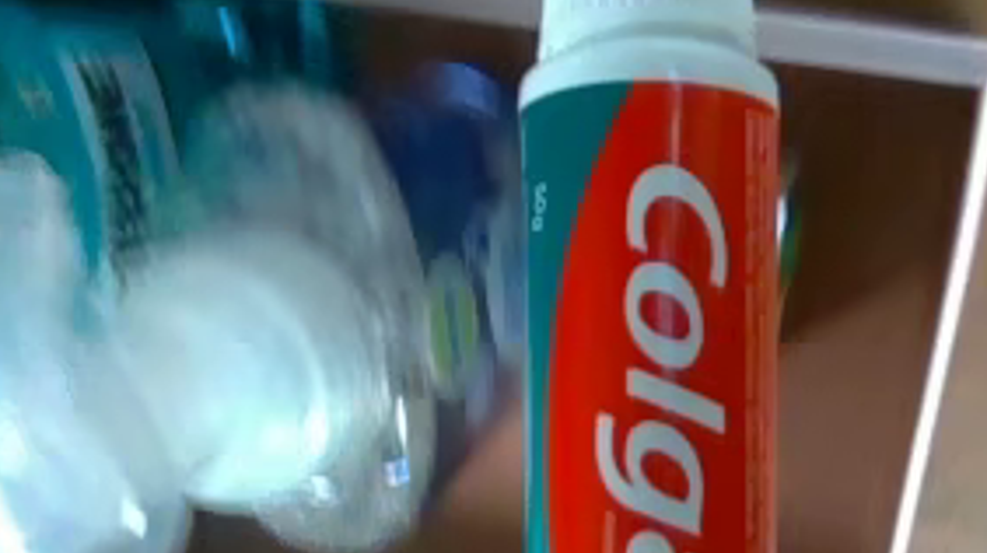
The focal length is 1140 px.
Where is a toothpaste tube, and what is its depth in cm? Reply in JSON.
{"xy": [652, 173], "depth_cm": 8.0}
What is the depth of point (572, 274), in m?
0.081
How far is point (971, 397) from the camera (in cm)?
26.9
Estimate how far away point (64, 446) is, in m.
0.130
